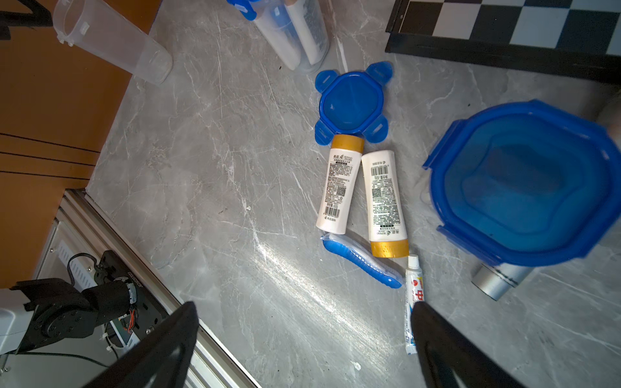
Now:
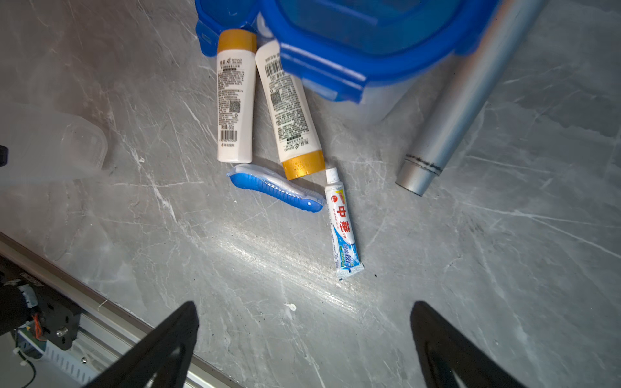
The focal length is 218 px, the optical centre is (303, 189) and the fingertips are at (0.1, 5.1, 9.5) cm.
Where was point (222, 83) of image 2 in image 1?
[333, 171]
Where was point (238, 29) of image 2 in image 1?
[352, 135]
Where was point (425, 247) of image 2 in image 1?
[493, 345]
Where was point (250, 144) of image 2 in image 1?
[346, 220]
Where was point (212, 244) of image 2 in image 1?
[294, 290]
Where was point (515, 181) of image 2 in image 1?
[588, 307]
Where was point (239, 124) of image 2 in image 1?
[342, 205]
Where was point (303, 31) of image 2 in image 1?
[462, 221]
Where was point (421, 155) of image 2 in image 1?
[501, 268]
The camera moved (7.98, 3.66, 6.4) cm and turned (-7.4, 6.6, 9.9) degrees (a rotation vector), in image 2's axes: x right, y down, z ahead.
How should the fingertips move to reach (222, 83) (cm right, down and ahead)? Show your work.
Match in image 1: (333, 171)
Lens distortion: small
Corrected for the turn = (333, 171) rotated by (7.4, -6.6, -9.9) degrees = (302, 140)
Shift in x = 302 - 222 = 80 px
Pixels from centre = 302 - 303 = -1 px
Depth = (focal length × move right - pixels from centre × move ahead) / shift = (218 × 7.98 - (-1) × 6.4) / 80 = (1739.64 - (-6.4)) / 80 = 1746.04 / 80 = 21.8 cm
Right of the camera ≈ -8.2 cm
Down from the camera ≈ -9.9 cm
Offset = (right, down, depth) - fingertips = (-8.2, -9.9, 21.8) - (0.1, 5.1, 9.5) = (-8.3, -15.0, 12.3) cm
Would closing now pinch that exact spot? no
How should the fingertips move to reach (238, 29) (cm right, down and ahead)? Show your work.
Match in image 1: (352, 135)
Lens distortion: small
Corrected for the turn = (352, 135) rotated by (7.4, -6.6, -9.9) degrees = (315, 99)
Shift in x = 315 - 238 = 77 px
Pixels from centre = 315 - 303 = 12 px
Depth = (focal length × move right - pixels from centre × move ahead) / shift = (218 × 7.98 - 12 × 6.4) / 77 = (1739.64 - 76.8) / 77 = 1662.84 / 77 = 21.6 cm
Right of the camera ≈ -6.5 cm
Down from the camera ≈ -14.8 cm
Offset = (right, down, depth) - fingertips = (-6.5, -14.8, 21.6) - (0.1, 5.1, 9.5) = (-6.6, -19.9, 12.1) cm
Would closing now pinch that exact spot? no
